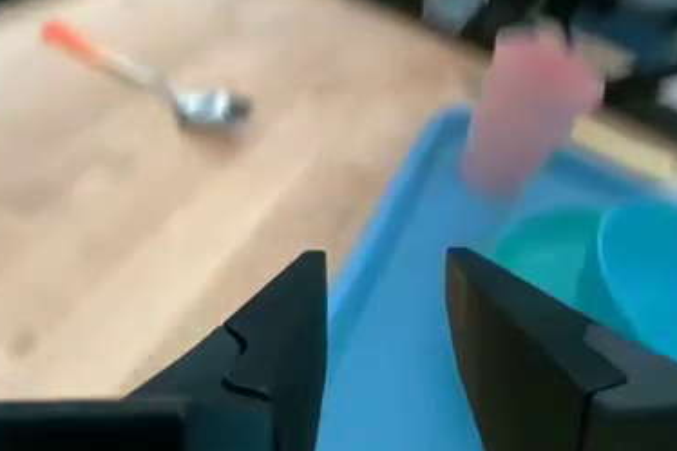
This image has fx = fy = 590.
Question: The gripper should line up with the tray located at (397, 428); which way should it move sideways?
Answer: right

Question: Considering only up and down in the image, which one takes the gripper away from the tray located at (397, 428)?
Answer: up

